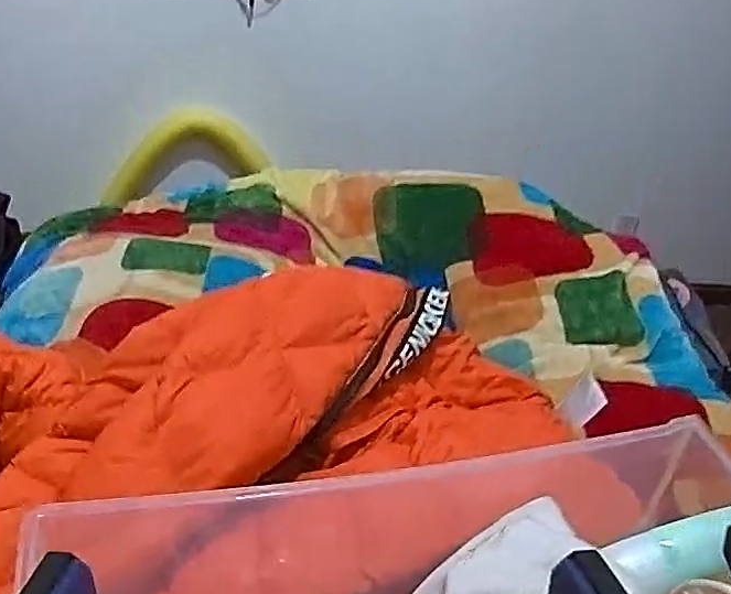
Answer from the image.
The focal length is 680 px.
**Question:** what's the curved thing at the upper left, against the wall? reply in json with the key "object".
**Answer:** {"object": "yellow foam-like tube bent into an arch"}

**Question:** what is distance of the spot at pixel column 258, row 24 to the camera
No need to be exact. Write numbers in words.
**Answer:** five feet

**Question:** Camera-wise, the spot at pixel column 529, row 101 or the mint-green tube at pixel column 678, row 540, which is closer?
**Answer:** the mint-green tube at pixel column 678, row 540

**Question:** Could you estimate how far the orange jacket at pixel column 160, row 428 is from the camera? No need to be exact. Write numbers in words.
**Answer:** one foot

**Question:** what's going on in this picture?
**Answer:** a puffy orange item lies on a colorful patterned blanket, with a clear plastic bin in front and a plain wall behind.

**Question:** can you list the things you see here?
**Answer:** there's a puffy orange jacket or similar item, a multicolored blanket, a curved yellow foam-like tube, a clear plastic bin, something white, a pale green rounded object, a wall outlet and two dark gripper tips.

